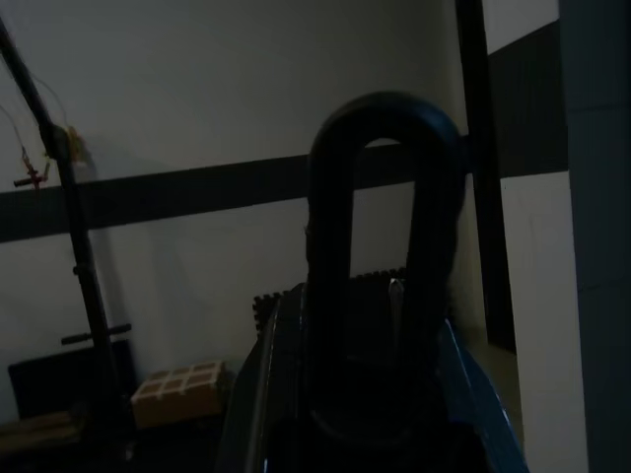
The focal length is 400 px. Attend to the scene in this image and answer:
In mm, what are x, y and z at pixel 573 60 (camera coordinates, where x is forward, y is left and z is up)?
(610, -388, 267)

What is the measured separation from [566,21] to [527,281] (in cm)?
42.7

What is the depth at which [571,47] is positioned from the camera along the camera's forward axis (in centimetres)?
60.6

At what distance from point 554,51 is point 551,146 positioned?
14.2 centimetres

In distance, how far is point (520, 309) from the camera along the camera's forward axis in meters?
0.763

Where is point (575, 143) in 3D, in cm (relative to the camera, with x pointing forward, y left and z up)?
(61.3, -39.3, 14.1)

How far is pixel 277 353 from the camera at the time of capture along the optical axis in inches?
2.90

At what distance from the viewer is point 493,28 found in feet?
2.433

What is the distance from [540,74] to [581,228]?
0.254 meters

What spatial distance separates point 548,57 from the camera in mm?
626

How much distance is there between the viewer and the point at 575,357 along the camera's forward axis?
0.656 m

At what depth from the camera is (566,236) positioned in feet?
2.088

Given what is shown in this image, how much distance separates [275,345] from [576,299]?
0.703 meters

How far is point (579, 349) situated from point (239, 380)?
736 millimetres

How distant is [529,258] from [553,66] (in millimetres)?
321

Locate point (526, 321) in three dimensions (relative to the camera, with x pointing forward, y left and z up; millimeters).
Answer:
(750, -390, -162)

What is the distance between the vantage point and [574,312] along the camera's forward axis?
644 millimetres

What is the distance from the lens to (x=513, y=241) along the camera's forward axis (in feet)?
2.477
